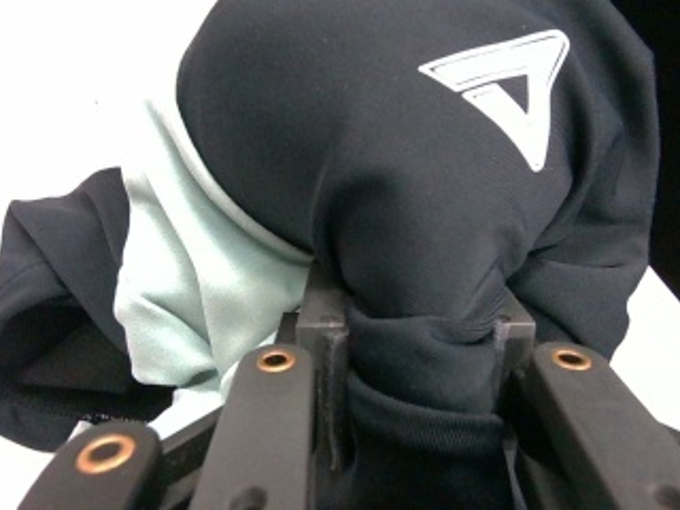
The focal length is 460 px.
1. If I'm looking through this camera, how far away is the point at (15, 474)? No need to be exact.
around 0.15 m
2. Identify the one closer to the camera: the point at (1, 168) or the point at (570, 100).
the point at (570, 100)
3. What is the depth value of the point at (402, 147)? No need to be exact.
around 0.07 m
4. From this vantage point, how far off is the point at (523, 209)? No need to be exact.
around 0.08 m
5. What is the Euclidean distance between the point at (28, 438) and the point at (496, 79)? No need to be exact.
around 0.17 m
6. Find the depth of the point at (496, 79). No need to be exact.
around 0.08 m
